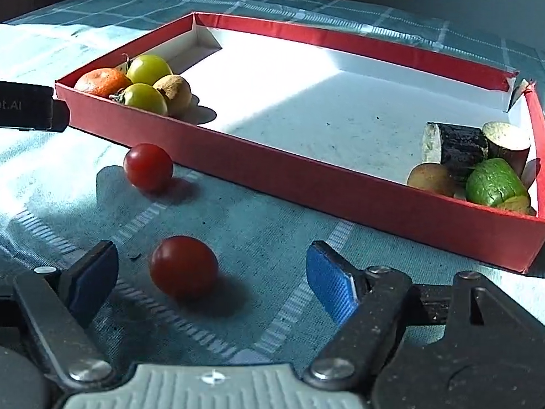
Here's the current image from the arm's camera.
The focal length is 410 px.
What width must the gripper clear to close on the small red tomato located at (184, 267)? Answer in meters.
0.029 m
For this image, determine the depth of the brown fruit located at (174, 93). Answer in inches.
11.0 in
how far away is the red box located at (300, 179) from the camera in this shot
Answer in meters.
0.200 m
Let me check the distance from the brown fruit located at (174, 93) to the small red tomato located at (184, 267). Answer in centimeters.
14.8 cm
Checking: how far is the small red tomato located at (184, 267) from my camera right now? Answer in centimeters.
15.7 cm
